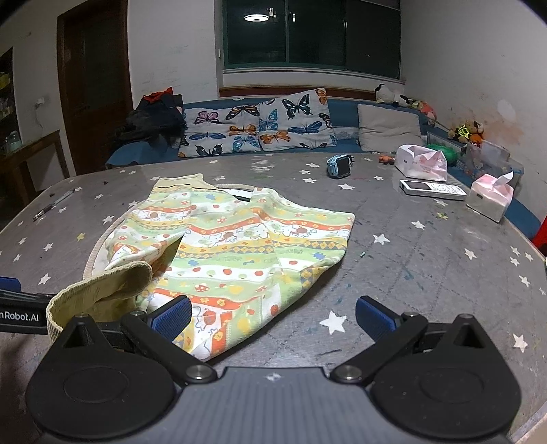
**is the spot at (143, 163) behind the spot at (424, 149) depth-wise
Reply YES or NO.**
YES

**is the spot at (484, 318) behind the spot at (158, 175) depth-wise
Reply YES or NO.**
NO

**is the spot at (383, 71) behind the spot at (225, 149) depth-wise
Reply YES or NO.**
YES

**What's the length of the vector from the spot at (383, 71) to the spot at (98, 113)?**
Roughly 3.13 m

